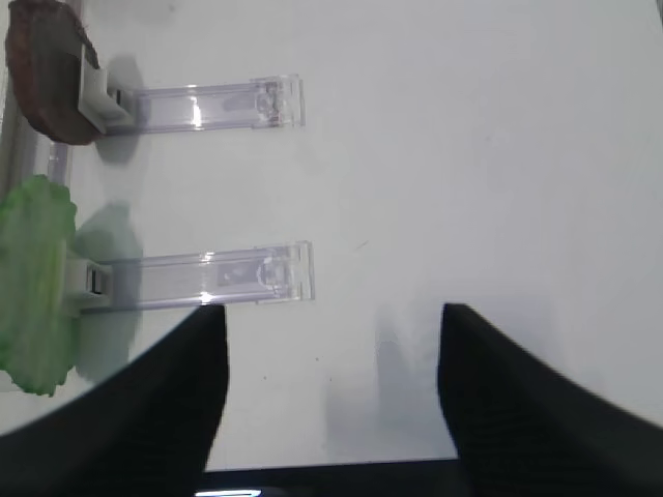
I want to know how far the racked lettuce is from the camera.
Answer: 26.4 cm.
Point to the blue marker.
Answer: I can't see the blue marker here.
